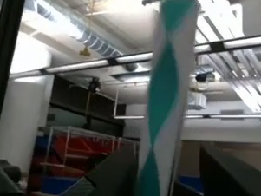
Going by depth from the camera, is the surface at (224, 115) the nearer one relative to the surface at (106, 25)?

no

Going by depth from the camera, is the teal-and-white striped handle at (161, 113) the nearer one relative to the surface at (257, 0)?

yes

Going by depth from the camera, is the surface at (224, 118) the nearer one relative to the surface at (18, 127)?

no

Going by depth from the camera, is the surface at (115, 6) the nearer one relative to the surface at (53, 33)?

yes

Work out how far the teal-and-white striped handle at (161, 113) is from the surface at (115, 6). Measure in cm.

333 cm

